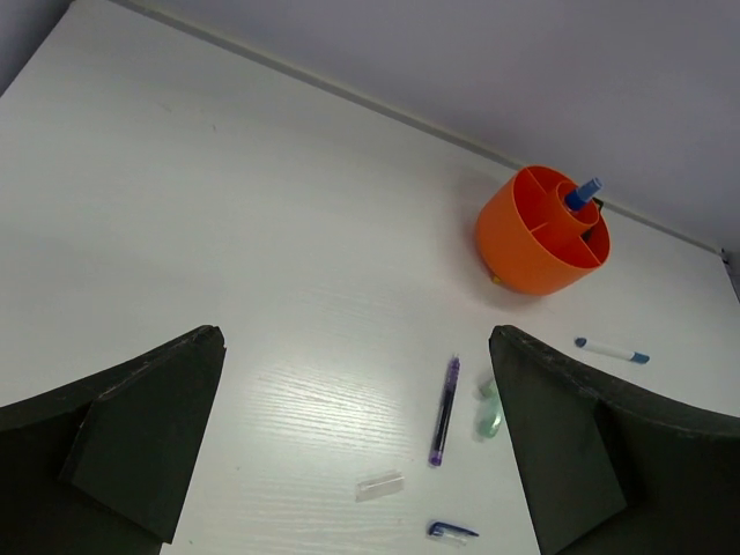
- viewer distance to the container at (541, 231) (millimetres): 521
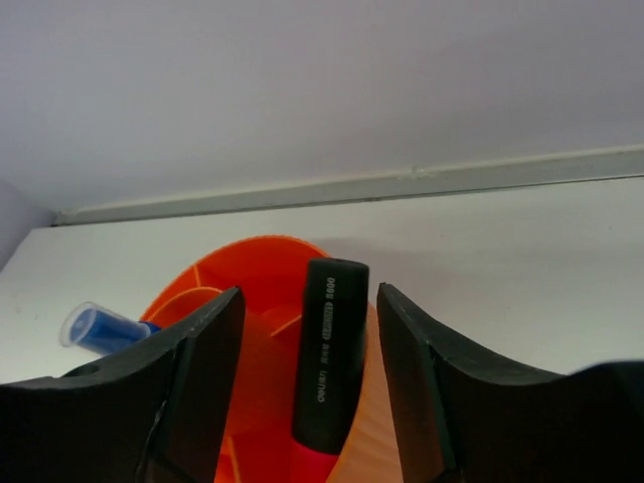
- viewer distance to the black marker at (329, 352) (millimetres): 149
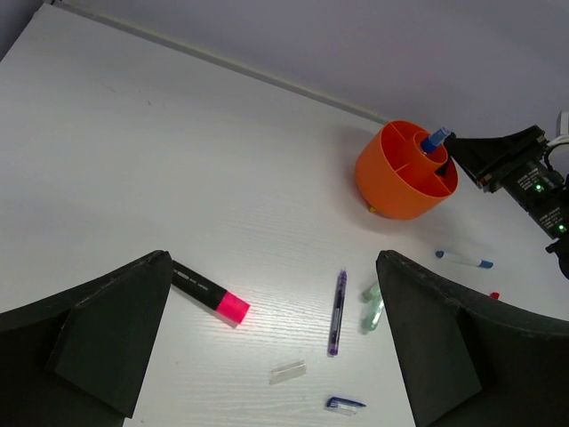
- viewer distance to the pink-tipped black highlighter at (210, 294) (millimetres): 382
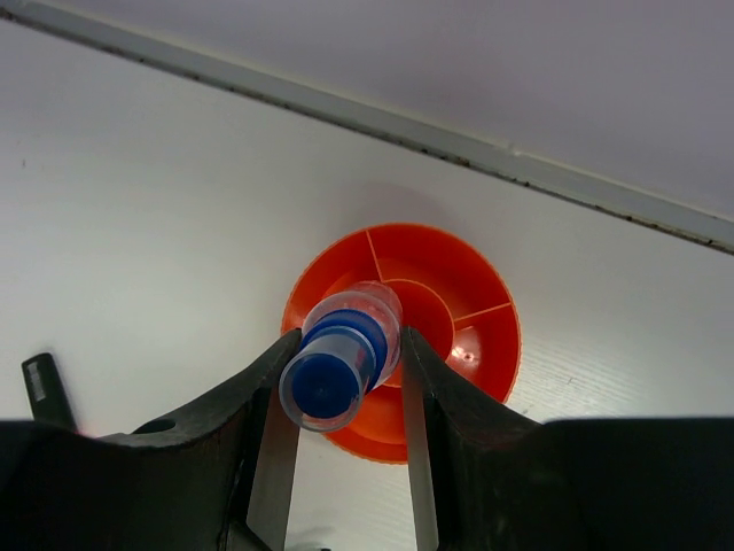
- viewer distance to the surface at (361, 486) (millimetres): 348
